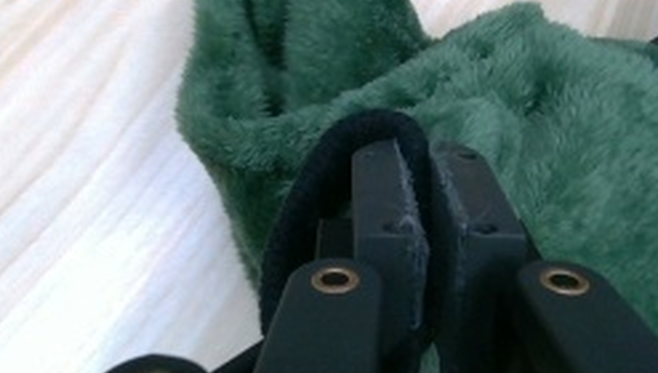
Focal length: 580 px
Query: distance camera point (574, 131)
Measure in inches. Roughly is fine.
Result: 5 in
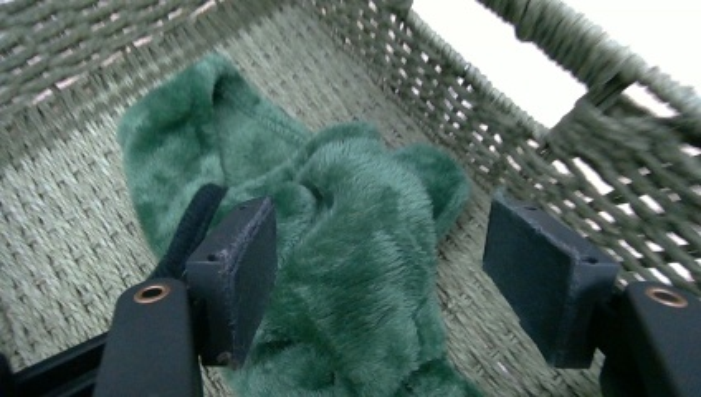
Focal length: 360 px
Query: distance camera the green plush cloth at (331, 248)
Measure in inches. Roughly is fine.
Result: 6 in
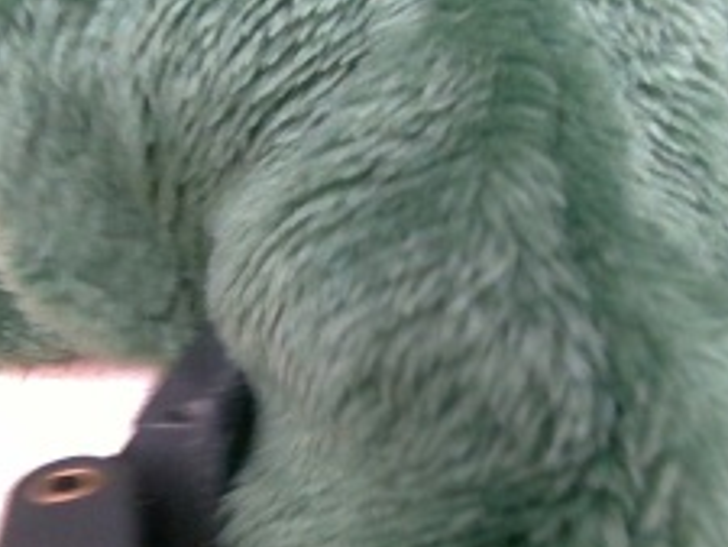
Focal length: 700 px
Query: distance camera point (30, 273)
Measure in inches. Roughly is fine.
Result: 4 in
